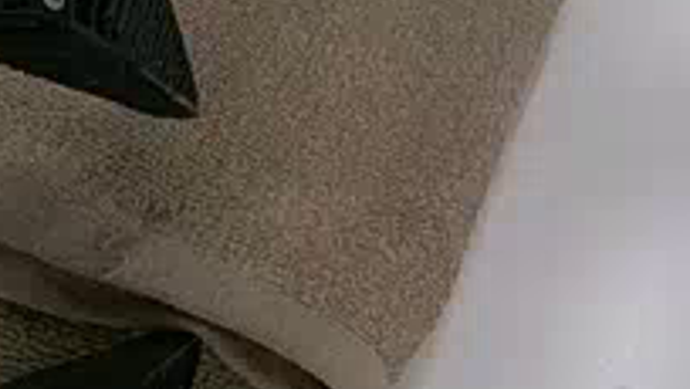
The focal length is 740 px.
The point at (414, 380) lies at roughly 23.4cm from the camera.
The estimated depth of the towel near (326, 72) from the camera is 24.6cm.
Straight-line distance, the point at (218, 15) to the towel near (326, 72): 3.8cm.
Between the point at (59, 329) and the point at (546, 373), the one closer to the camera is the point at (59, 329).
The point at (218, 15) is at a depth of 24.4cm.
